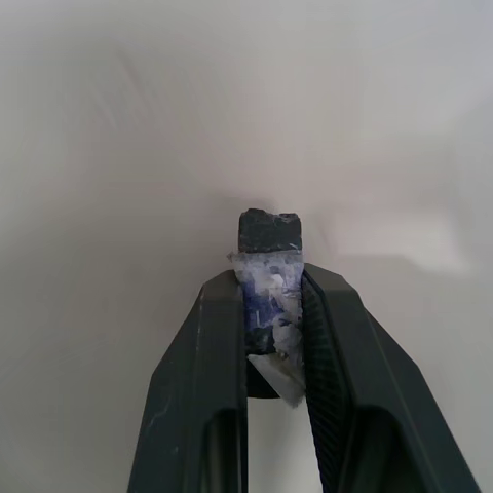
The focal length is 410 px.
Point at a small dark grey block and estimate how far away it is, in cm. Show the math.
Pixel: (270, 231)
Edge pixels: (238, 230), (301, 230)
Apparent size = 301 - 238 = 63 px
Physical size ≈ 1.4 cm
Depth = focal length * physical size / apparent size = 410 * 1.4 / 63 = 9.1 cm
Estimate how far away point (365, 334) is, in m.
0.068
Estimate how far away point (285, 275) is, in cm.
8.5
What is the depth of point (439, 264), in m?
0.121
